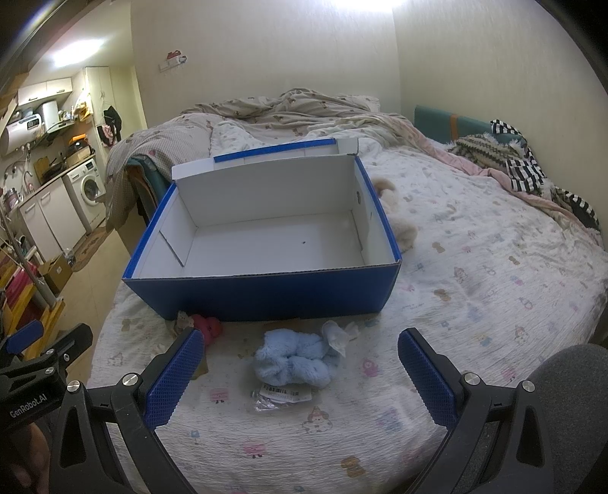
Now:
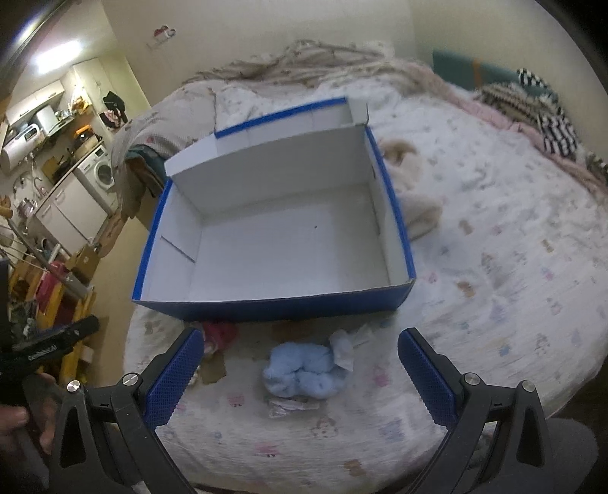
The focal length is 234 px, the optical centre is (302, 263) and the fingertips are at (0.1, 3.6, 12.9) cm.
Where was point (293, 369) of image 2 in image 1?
[287, 351]
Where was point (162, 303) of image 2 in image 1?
[159, 281]
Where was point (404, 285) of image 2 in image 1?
[392, 265]
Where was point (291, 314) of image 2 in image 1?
[282, 310]
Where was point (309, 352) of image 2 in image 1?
[303, 337]
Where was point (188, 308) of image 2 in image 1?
[186, 289]
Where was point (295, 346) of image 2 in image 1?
[289, 331]
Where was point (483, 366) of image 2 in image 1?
[468, 356]
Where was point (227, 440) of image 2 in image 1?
[206, 439]
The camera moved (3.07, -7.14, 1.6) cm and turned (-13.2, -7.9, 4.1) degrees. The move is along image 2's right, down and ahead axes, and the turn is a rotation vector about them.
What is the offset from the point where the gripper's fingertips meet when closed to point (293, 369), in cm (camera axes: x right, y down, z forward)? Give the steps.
Same point in image 1: (287, 351)
Lens distortion: small
Without the rotation = (287, 351) rotated by (13.2, 7.9, -4.1) degrees = (323, 293)
Parallax in y = 293 - 369 = -76 px
Pixels from centre = 293 - 263 = 30 px
Depth = (focal length · move down - pixels from centre · move ahead) / parallax = (234 · (-7.14) - 30 · 1.6) / (-76) = (-1670.76 - 48) / (-76) = -1718.76 / (-76) = 22.6 cm
Right of the camera ≈ -0.9 cm
Down from the camera ≈ 10.9 cm
Offset = (right, down, depth) - fingertips = (-0.9, 10.9, 22.6) - (0.1, 3.6, 12.9) = (-1.0, 7.3, 9.7) cm
Between the fingers? no
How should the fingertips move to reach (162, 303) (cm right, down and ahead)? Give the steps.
Same point in image 1: (159, 281)
Lens distortion: significant, but it mostly cancels in the depth
Without the rotation = (159, 281) rotated by (13.2, 7.9, -4.1) degrees = (199, 236)
Parallax in y = 236 - 303 = -67 px
Pixels from centre = 236 - 263 = -27 px
Depth = (focal length · move down - pixels from centre · move ahead) / parallax = (234 · (-7.14) - (-27) · 1.6) / (-67) = (-1670.76 - (-43.2)) / (-67) = -1627.56 / (-67) = 24.3 cm
Right of the camera ≈ -16.8 cm
Down from the camera ≈ 4.8 cm
Offset = (right, down, depth) - fingertips = (-16.8, 4.8, 24.3) - (0.1, 3.6, 12.9) = (-16.9, 1.2, 11.4) cm
Between the fingers? no
